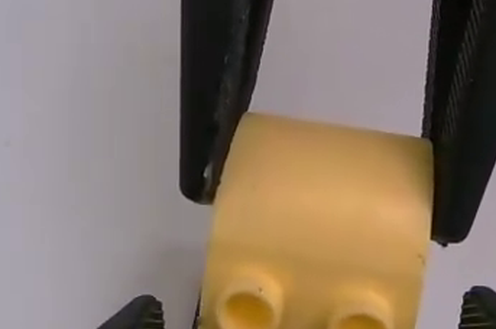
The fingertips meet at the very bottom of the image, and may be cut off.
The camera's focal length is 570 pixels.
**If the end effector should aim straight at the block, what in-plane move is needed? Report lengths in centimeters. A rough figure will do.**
left 0 centimetres / up 2 centimetres

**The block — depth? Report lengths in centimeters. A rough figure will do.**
8 centimetres

